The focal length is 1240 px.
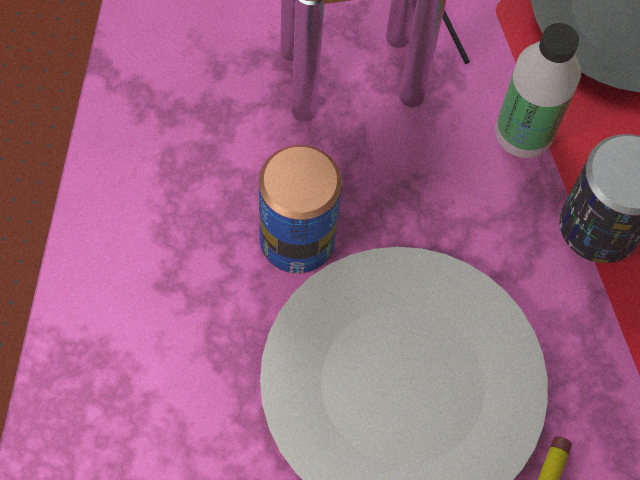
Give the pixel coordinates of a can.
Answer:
(298, 208)

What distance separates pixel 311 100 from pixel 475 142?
0.517 ft

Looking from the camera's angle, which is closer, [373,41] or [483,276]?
[483,276]

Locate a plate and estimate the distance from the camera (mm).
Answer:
(403, 372), 1048 mm

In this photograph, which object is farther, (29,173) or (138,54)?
(29,173)

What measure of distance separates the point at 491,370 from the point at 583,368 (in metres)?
0.081

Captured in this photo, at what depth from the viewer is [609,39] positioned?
1.188 metres

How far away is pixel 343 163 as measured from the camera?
1.130m

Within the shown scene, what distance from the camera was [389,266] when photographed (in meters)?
1.076

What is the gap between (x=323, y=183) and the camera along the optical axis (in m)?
0.985

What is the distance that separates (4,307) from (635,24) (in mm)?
950

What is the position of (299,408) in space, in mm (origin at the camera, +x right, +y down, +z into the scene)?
(-17, 139, 1025)

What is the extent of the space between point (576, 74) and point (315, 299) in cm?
28.9

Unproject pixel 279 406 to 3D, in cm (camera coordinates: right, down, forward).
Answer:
(-3.3, 13.7, 102.2)

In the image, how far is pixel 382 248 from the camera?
3.541ft

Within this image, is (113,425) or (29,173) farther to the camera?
(29,173)

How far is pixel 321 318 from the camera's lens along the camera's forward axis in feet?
3.471

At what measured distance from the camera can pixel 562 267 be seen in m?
1.097

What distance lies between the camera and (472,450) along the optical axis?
102.0 centimetres
